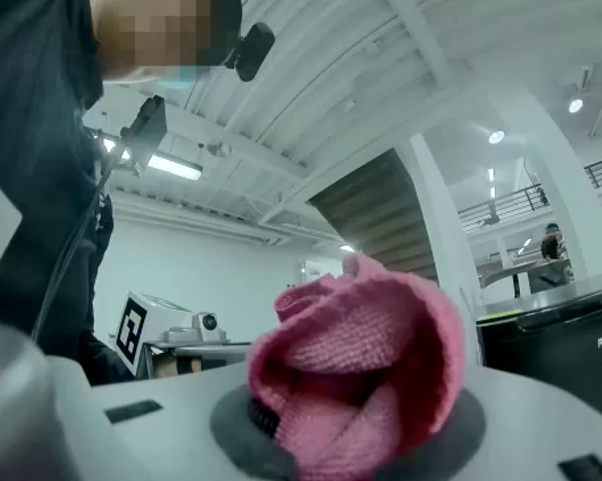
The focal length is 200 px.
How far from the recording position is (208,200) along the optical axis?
9.315 ft

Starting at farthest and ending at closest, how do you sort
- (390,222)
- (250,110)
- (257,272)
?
(257,272)
(390,222)
(250,110)

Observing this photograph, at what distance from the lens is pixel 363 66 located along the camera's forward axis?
3.966 ft

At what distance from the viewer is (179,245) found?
2747 mm

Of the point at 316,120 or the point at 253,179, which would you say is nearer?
the point at 316,120

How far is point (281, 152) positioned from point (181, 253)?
6.314 feet

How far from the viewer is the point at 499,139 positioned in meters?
3.31

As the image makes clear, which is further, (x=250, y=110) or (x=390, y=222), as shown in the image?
(x=390, y=222)

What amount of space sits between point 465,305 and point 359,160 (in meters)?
1.62

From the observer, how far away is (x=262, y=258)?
11.473 feet

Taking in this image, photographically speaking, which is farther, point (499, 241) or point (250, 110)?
point (499, 241)

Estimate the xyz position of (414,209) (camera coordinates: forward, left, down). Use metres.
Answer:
(2.186, -1.379, -0.401)

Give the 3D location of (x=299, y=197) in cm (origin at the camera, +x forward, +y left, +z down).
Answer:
(247.7, 2.4, -53.0)

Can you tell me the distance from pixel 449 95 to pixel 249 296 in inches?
136.15

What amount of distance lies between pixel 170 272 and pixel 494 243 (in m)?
7.67

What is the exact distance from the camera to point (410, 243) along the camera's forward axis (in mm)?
2522

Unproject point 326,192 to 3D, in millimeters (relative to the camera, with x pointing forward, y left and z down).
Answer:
(2502, -306, -616)

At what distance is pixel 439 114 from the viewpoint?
4.089 ft

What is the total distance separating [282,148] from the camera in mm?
2068

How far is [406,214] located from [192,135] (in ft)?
7.97

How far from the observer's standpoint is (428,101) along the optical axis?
3.865ft

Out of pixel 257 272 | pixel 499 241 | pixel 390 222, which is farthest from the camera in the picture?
pixel 499 241

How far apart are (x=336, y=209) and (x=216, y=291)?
2.08 metres
